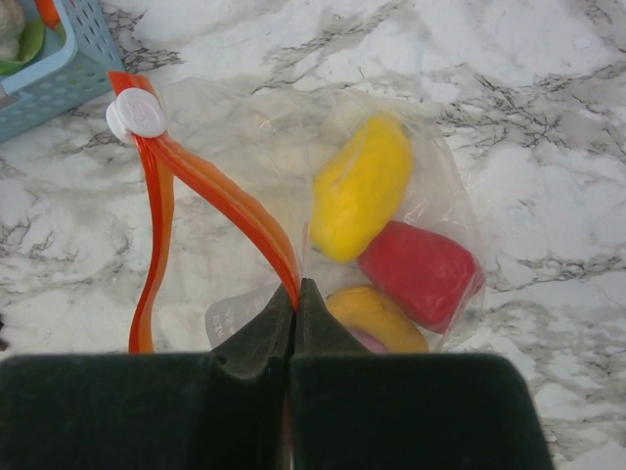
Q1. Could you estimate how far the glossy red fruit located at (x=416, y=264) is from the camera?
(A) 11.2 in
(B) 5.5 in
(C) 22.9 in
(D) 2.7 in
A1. (A) 11.2 in

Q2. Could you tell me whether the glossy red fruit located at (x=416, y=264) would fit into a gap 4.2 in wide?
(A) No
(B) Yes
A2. (B) Yes

